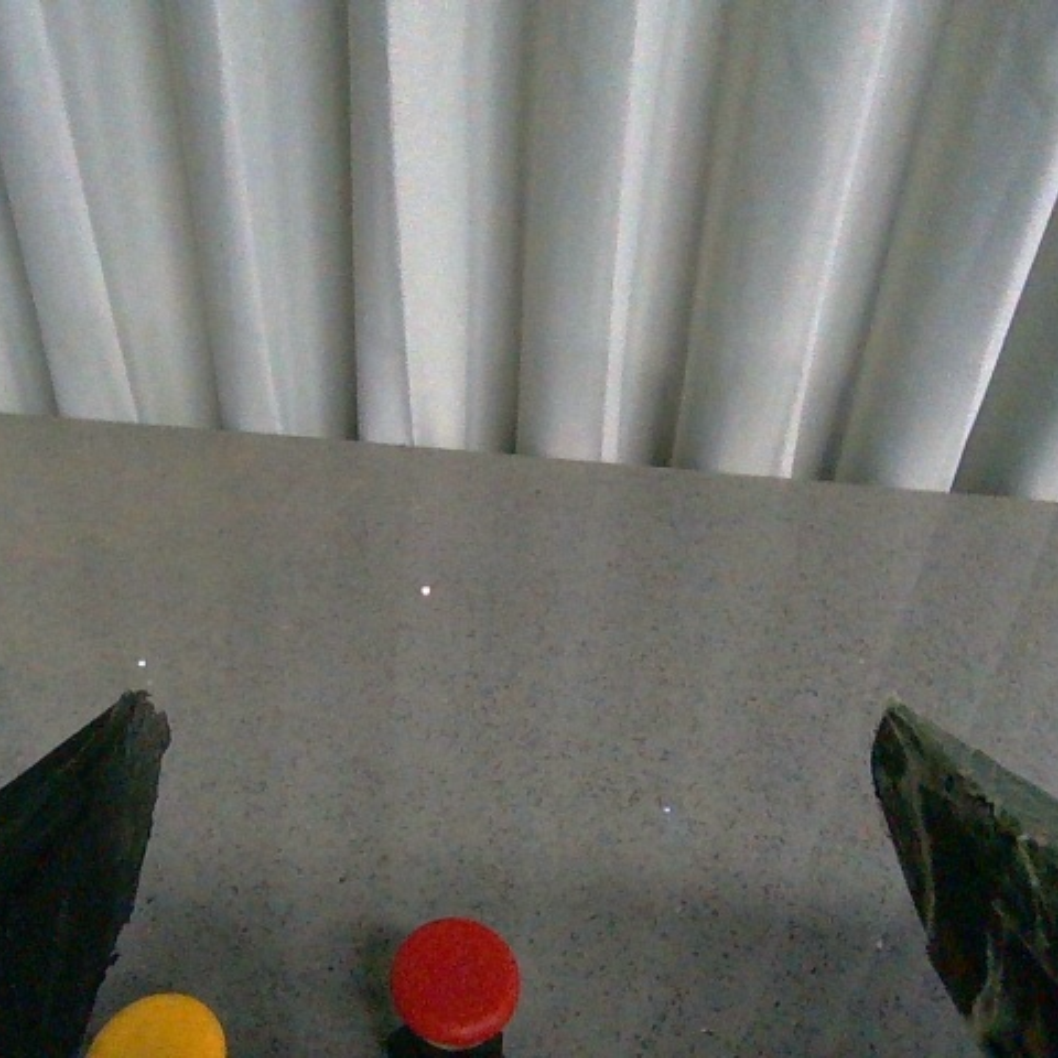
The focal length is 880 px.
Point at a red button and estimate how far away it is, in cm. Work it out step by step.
Position in the image: (452, 981)
Edges: (391, 987), (519, 987)
Size in the image = 519 - 391 = 128 px
Real size ~ 3.6 cm
Depth = focal length * real size / size in the image = 880 * 3.6 / 128 = 24.8 cm
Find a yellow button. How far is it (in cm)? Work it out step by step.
Position in the image: (157, 1028)
Edges: (106, 1024), (219, 1024)
Size in the image = 219 - 106 = 113 px
Real size ~ 3.1 cm
Depth = focal length * real size / size in the image = 880 * 3.1 / 113 = 24.1 cm
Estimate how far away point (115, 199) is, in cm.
63.5
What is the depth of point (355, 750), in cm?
42.8
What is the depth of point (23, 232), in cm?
64.6
